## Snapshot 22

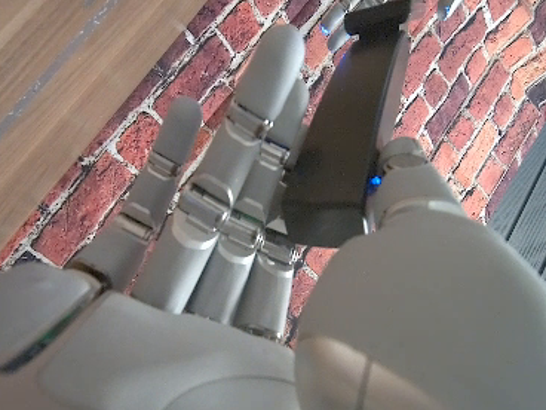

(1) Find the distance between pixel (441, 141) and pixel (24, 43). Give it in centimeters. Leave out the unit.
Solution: 85.8
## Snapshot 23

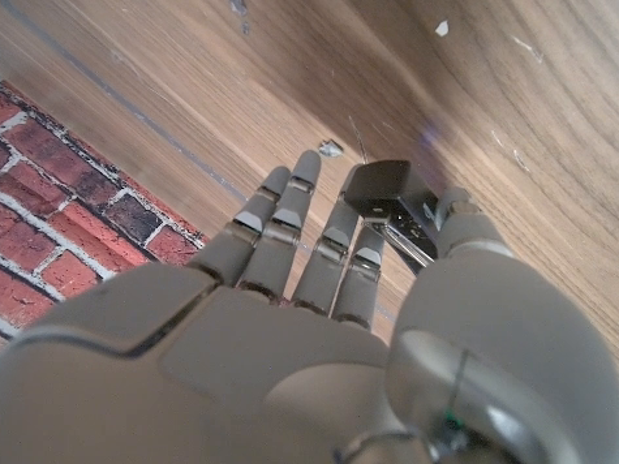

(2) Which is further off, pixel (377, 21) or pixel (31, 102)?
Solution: pixel (31, 102)
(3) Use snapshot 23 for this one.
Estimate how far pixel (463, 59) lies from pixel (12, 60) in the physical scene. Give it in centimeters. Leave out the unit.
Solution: 61.0
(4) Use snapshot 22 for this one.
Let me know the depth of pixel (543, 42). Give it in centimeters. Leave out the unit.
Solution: 104.1
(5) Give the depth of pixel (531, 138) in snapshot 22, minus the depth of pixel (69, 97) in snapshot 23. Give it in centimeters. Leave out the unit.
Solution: 55.4
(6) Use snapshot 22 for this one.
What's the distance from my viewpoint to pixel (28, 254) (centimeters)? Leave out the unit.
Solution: 48.3
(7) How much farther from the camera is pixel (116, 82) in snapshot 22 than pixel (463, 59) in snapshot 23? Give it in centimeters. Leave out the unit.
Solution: 32.8
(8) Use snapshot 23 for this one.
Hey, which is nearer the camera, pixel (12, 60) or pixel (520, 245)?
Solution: pixel (520, 245)
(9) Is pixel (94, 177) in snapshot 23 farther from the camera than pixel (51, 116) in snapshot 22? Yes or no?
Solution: yes
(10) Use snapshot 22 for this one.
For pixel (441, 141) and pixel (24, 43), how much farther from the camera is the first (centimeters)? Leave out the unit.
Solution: 63.0
